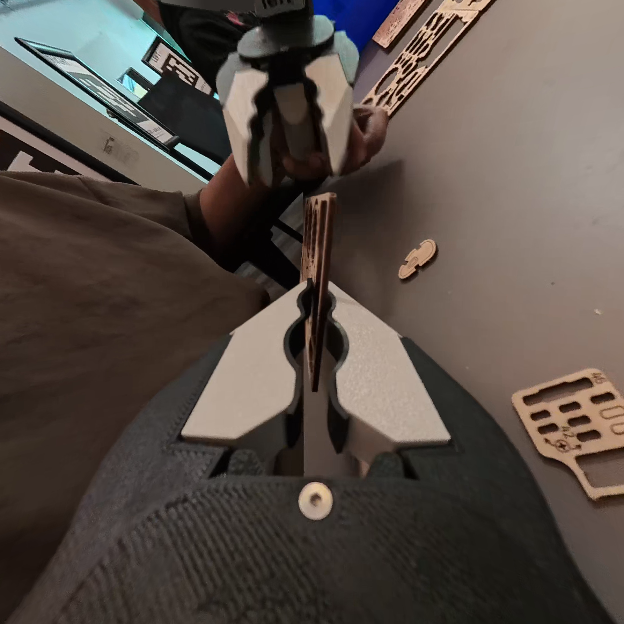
point (535, 336) distance from lens: 0.111 meters
camera range to point (272, 280): 0.552 meters
viewer distance to point (568, 455): 0.089 meters
farthest of point (97, 96) and point (133, 167): point (133, 167)
measured depth of point (547, 224): 0.124 meters
